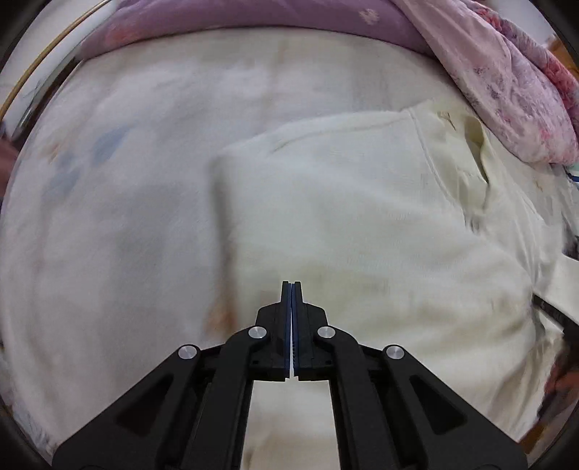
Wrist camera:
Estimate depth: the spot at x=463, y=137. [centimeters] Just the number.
20.6
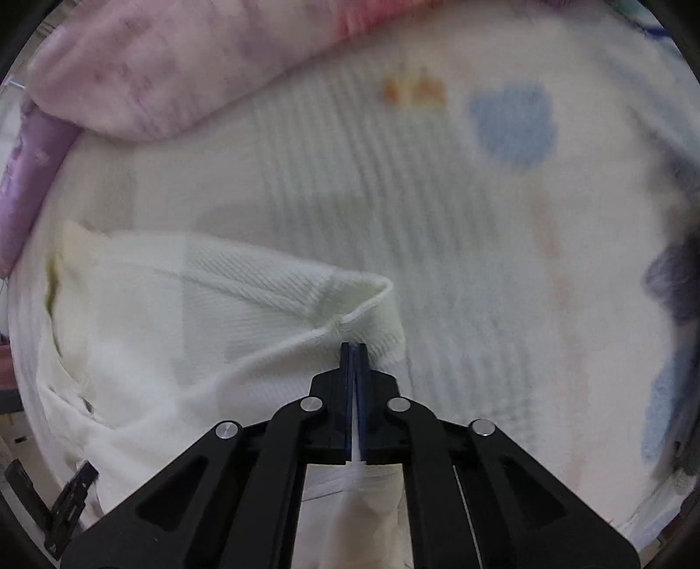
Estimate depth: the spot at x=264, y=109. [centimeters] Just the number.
12.5
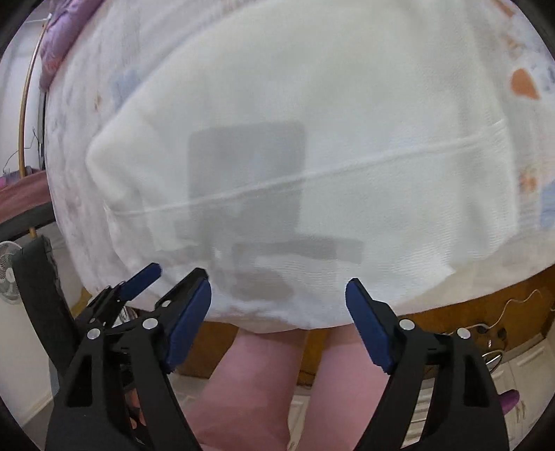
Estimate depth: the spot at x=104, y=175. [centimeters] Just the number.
23.6
